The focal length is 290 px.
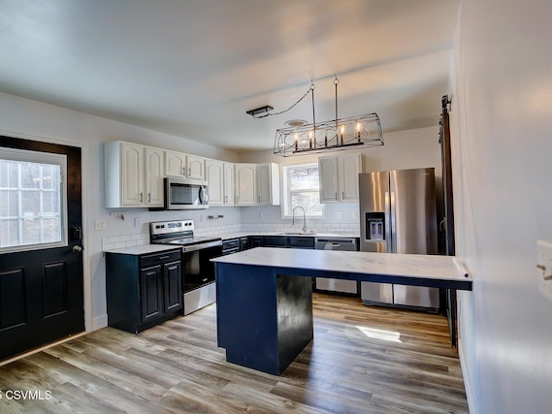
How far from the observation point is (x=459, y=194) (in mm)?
2168

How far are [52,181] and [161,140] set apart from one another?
1484mm

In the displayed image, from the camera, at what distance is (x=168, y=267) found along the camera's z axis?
11.4 ft

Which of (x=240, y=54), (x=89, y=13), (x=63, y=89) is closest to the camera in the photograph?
(x=89, y=13)

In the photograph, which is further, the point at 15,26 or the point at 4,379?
the point at 4,379

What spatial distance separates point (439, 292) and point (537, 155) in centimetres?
351

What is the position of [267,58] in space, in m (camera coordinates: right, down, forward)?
(-0.07, -1.11, 2.20)

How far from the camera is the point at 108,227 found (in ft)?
11.4

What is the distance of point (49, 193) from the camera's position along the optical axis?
304 cm

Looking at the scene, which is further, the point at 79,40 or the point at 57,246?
the point at 57,246

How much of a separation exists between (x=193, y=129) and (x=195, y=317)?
8.13ft

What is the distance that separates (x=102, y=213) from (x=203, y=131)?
1.69m

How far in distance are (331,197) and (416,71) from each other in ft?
7.87

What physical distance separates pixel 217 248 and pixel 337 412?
278cm

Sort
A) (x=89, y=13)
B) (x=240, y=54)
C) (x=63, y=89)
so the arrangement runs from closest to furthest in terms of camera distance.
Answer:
(x=89, y=13) < (x=240, y=54) < (x=63, y=89)

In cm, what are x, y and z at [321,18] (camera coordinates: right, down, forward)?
(27, -112, 176)

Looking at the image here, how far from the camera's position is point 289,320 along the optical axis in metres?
2.49

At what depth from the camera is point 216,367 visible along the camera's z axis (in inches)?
97.2

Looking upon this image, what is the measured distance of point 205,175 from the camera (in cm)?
449

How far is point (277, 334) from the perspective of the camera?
2311 millimetres

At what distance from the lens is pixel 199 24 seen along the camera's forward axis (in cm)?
181

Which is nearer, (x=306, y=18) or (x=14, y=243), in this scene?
(x=306, y=18)

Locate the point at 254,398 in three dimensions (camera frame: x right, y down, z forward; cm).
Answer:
(-15, 134, 205)
